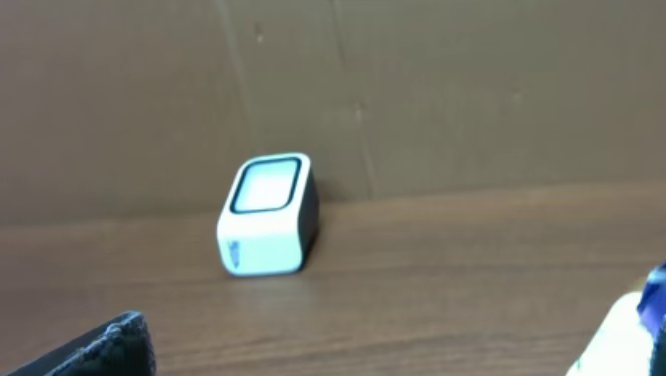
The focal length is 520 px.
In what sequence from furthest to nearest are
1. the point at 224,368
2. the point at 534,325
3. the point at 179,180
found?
the point at 179,180 > the point at 224,368 > the point at 534,325

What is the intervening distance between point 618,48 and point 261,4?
408 mm

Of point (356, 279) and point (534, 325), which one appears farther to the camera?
point (356, 279)

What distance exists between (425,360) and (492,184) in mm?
288

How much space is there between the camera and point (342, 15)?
23.15 inches

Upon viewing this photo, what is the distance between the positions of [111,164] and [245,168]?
10.55 inches

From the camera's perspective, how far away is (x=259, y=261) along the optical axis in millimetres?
559

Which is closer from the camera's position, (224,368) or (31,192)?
(224,368)

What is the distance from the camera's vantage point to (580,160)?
57.6cm

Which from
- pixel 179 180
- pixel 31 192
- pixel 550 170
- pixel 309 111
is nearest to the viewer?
pixel 550 170

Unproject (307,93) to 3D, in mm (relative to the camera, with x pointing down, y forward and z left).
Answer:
(-117, 644, 30)

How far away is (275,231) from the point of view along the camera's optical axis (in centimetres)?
54.1

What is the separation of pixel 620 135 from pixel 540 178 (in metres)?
0.103

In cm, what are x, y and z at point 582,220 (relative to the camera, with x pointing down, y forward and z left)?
(3.4, 51.5, -26.0)

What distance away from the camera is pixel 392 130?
2.073ft

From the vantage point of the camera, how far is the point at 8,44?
0.743 metres

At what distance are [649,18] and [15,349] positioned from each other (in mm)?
720

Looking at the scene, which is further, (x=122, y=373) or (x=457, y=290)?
(x=457, y=290)

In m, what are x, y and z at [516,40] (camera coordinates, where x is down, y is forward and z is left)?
(-0.162, 0.542, -0.203)

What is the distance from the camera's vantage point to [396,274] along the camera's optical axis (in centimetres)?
51.2

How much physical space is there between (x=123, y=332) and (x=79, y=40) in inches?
28.19

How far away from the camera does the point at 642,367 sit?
29.6 cm

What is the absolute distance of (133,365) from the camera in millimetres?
96
